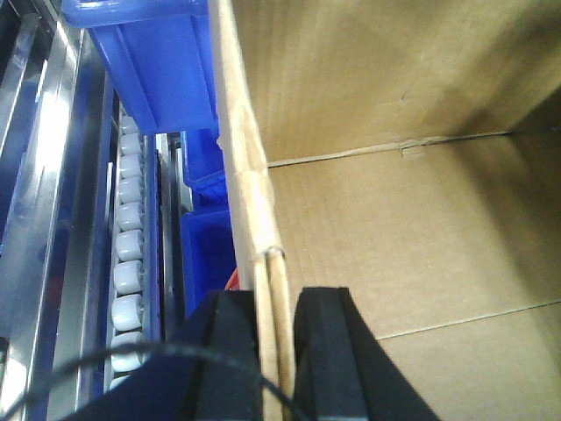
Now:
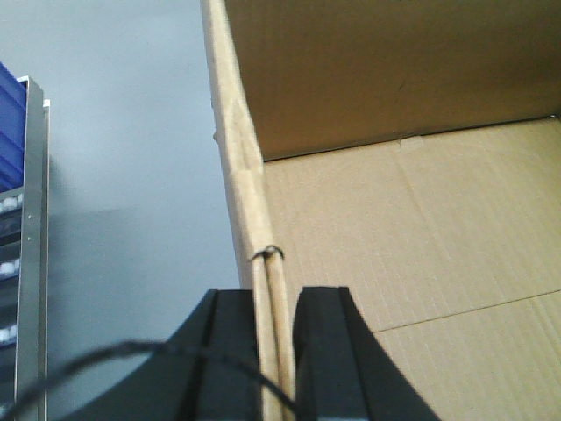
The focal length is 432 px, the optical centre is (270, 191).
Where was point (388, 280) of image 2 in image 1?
[433, 287]
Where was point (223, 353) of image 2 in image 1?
on the gripper
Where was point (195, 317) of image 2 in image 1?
on the gripper
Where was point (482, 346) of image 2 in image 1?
[528, 360]
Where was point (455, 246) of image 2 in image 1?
[503, 256]
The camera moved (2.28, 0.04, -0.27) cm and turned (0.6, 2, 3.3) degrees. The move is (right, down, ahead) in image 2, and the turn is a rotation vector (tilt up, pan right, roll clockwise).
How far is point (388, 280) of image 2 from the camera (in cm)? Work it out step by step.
Match in image 1: (433, 287)
Lens distortion: small
With the camera's turn undone = (433, 287) rotated by (-0.6, -2, -3.3) degrees = (422, 281)
Disparity in x = 422 − 388 = 34 px
Pixels from centre = 422 − 270 = 152 px
Depth = (focal length × move right − pixels from centre × move ahead) ÷ disparity = (432 × 2.28 − 152 × (-0.27)) ÷ 34 = (984.96 − (-41.04)) ÷ 34 = 1026 ÷ 34 = 30.2 cm
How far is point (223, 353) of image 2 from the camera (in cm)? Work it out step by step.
Match in image 1: it moves with the camera, so can't triangulate
Estimated depth ≈ 8.6 cm
